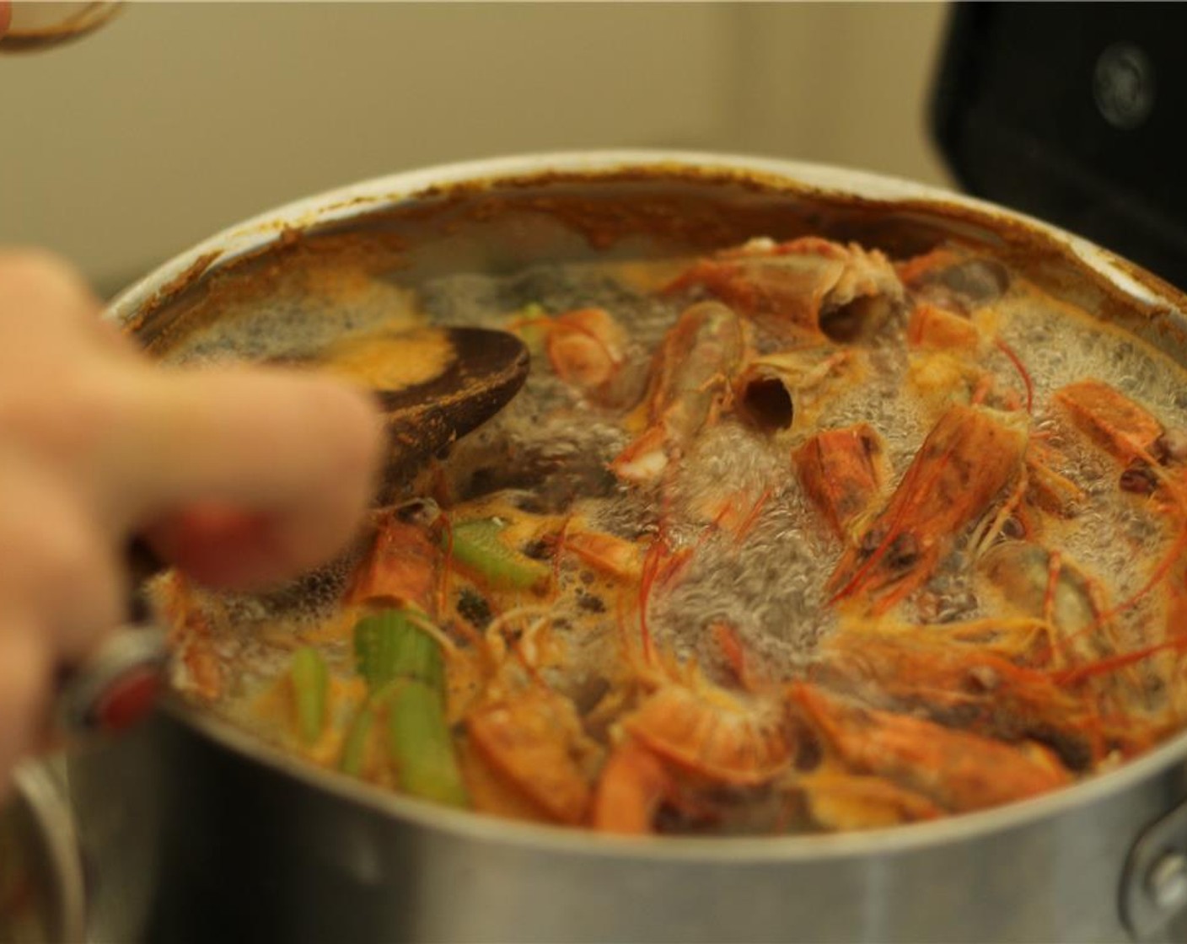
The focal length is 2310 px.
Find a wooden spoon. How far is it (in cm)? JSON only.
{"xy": [416, 427], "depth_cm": 54.0}
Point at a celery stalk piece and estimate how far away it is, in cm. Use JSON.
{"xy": [407, 706], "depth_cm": 47.5}
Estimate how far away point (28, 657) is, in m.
0.363
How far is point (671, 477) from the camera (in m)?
0.556
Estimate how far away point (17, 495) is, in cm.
36.3
